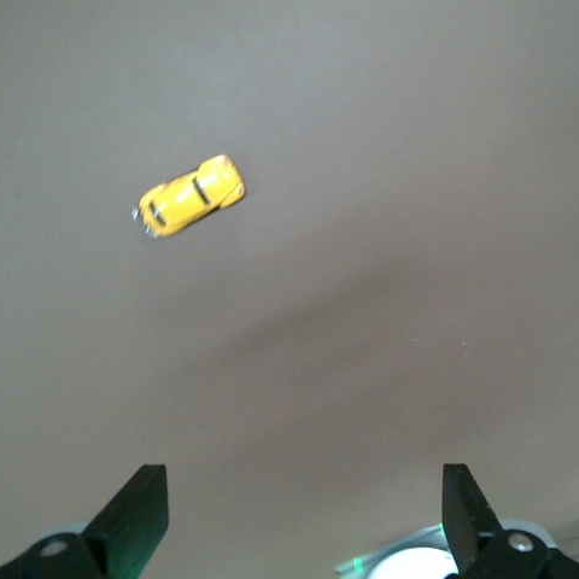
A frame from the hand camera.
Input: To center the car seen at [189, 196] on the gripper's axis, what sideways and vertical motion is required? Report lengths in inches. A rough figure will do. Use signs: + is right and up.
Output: -5, 5
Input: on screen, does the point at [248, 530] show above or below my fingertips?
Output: below
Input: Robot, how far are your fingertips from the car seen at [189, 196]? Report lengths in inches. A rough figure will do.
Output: 14
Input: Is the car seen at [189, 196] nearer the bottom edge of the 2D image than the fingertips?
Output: no
